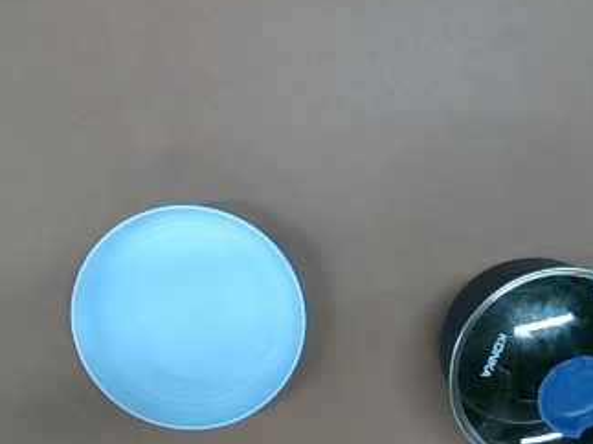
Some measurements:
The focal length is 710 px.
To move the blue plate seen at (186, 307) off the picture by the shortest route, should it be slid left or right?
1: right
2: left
2

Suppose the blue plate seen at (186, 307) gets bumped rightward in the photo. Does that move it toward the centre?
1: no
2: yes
2

